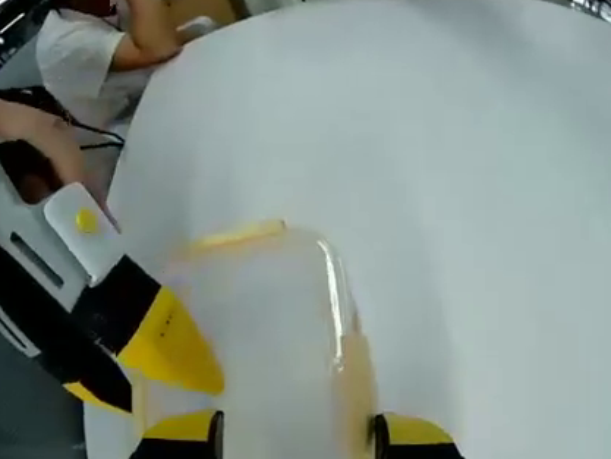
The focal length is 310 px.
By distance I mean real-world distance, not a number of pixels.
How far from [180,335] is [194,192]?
0.208 metres

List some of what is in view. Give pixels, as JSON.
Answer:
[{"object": "seated person", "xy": [88, 46]}]

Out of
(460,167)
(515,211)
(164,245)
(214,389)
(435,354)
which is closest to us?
(214,389)

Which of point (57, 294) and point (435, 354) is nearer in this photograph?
point (57, 294)

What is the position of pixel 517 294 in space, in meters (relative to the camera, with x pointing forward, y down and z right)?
(0.171, 0.037, 0.144)

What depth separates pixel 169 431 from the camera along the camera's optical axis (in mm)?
74

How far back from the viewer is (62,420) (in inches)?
7.76

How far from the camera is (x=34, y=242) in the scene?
0.211 feet

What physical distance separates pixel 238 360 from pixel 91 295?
0.451ft

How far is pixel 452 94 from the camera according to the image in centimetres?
27.1

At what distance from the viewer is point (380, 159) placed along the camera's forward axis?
0.248 m

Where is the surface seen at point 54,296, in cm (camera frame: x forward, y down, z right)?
(7.3, 1.8, -7.9)

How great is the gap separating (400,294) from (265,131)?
0.199 meters

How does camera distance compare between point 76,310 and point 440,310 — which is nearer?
point 76,310

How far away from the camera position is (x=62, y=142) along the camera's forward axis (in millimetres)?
82

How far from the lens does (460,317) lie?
0.175 m

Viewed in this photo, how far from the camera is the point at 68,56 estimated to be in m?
0.389

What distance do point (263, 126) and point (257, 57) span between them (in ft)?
0.547
